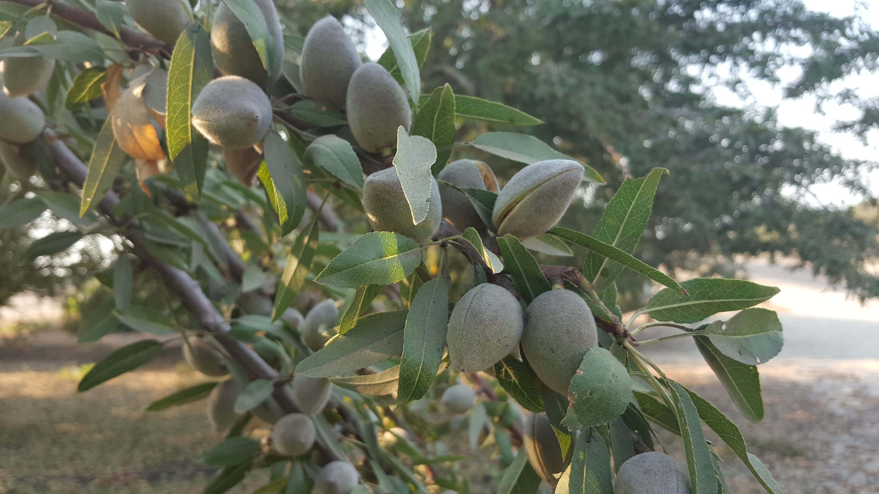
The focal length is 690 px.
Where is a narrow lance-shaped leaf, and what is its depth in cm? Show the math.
Pixel: (182, 101)
Edges: (187, 193), (192, 24)
Size in the image = √((192 − 187)² + (193 − 24)²) = 169 px
Actual size ≈ 6.4 cm
Depth = focal length × actual size ÷ size in the image = 690 × 6.4 ÷ 169 = 26.1 cm
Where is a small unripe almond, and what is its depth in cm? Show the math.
Pixel: (557, 337)
Edges: (554, 389), (562, 290)
Size in the image = √((562 − 554)² + (389 − 290)²) = 99 px
Actual size ≈ 3.0 cm
Depth = focal length × actual size ÷ size in the image = 690 × 3.0 ÷ 99 = 20.9 cm
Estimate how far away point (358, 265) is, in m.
0.20
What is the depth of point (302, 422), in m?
0.38
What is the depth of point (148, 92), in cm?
28.4
